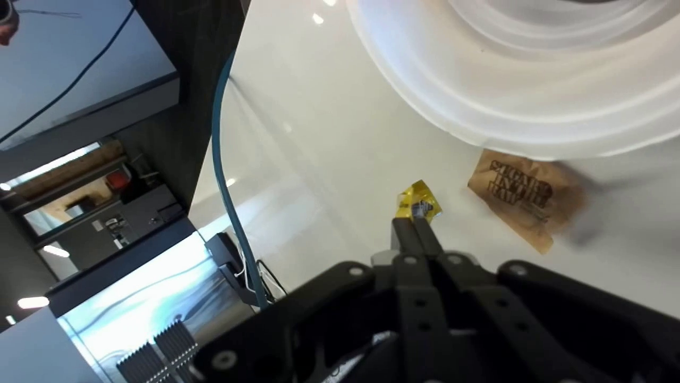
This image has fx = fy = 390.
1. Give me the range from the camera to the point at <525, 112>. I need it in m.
~0.148 m
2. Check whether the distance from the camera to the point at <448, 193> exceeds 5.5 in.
Yes
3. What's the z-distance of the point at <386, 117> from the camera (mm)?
~277 mm
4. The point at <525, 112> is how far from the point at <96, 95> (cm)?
~244.0 cm
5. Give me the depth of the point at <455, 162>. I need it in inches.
~9.8 in
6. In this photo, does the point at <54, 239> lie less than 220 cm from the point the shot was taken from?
No
